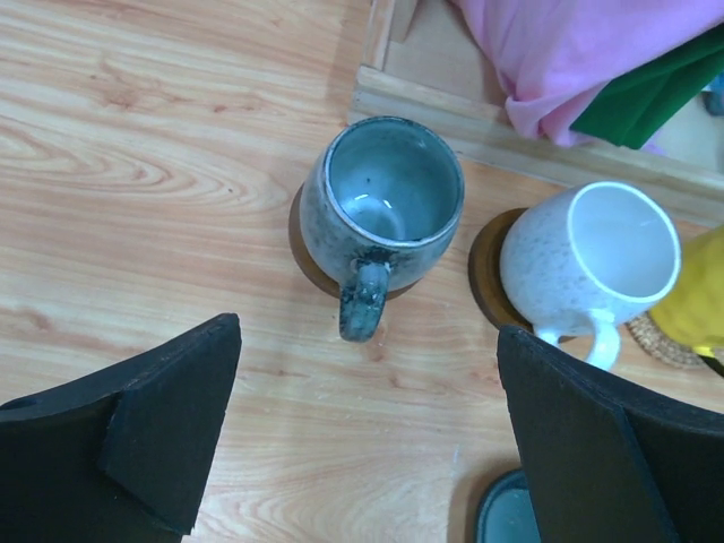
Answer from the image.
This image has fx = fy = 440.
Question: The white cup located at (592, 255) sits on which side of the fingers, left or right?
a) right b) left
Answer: a) right

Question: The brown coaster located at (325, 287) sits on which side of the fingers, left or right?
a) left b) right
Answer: a) left

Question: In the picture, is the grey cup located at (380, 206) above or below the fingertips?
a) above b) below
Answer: a) above

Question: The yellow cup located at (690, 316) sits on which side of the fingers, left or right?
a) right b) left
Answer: a) right

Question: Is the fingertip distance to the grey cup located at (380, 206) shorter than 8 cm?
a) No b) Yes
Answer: a) No

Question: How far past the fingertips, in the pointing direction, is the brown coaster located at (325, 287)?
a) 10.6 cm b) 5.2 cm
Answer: a) 10.6 cm

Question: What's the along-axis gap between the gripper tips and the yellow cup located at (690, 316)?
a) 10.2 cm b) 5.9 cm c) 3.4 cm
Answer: a) 10.2 cm

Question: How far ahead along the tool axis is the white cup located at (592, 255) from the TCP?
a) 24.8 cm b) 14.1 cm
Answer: b) 14.1 cm

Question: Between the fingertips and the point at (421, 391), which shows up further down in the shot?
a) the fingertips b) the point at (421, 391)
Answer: b) the point at (421, 391)

